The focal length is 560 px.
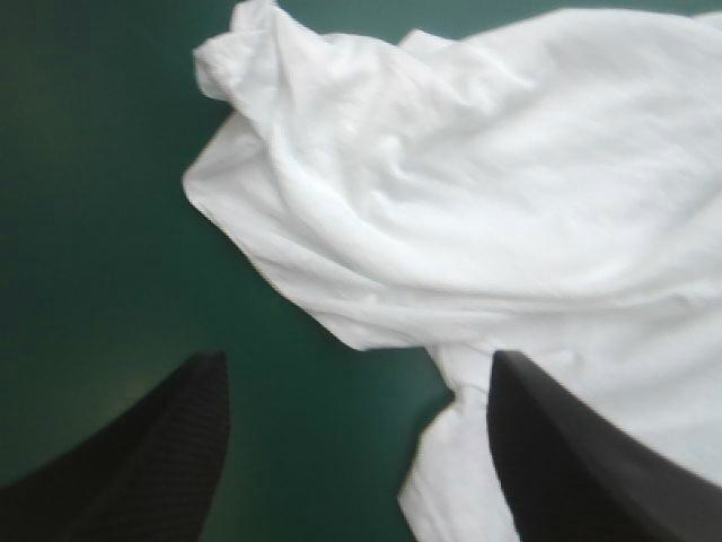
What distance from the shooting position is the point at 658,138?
303 millimetres

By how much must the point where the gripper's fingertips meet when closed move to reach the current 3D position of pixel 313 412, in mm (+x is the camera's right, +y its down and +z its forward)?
(-26, 63, 191)

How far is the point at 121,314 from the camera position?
32.2 centimetres

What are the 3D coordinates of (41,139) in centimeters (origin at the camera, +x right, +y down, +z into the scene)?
(-18.5, -6.1, 33.1)

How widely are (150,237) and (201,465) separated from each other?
24.4cm

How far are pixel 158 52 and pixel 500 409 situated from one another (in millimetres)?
301

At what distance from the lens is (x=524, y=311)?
0.303 m

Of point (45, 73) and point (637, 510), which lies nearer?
point (637, 510)

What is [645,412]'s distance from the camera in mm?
298

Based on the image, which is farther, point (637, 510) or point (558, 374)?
point (558, 374)

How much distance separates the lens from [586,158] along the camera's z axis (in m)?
0.306

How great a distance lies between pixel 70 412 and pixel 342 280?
17.4cm

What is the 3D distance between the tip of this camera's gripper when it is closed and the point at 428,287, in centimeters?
18.4

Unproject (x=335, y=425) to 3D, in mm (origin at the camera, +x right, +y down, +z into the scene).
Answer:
(-12, 101, 310)

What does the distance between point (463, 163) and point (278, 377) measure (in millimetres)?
157

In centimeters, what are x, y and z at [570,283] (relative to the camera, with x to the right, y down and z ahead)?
(11.4, 2.2, 30.0)

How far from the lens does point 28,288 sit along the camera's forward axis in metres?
0.326

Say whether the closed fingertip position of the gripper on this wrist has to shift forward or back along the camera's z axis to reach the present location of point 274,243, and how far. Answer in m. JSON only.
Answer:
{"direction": "forward", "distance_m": 0.176}

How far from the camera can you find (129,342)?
0.321 metres

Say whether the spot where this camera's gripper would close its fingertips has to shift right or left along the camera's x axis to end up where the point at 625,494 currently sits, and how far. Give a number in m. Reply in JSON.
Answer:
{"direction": "right", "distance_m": 0.031}

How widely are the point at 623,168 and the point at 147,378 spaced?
0.289m

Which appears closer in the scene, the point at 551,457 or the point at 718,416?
the point at 551,457

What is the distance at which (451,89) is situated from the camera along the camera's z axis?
295mm

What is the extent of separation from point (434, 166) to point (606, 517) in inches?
9.78

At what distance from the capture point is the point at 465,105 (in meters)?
0.294
